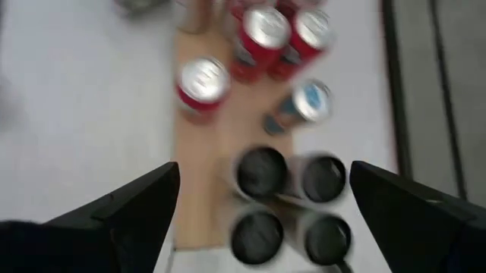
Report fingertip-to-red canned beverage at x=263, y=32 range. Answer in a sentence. I'd put it at 0.241 m.
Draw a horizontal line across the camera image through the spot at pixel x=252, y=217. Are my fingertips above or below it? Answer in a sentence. The fingertips appear above the spot at pixel x=252, y=217 in the camera image.
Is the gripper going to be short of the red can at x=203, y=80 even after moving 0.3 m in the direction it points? No.
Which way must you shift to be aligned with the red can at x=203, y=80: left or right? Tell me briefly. My answer: left.
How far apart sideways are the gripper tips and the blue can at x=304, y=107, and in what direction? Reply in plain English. Roughly 0.063 m to the right for the blue can at x=304, y=107.
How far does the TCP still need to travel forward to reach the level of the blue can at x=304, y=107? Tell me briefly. About 0.183 m.
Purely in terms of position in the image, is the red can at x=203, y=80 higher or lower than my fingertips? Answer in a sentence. The red can at x=203, y=80 is higher in the image.
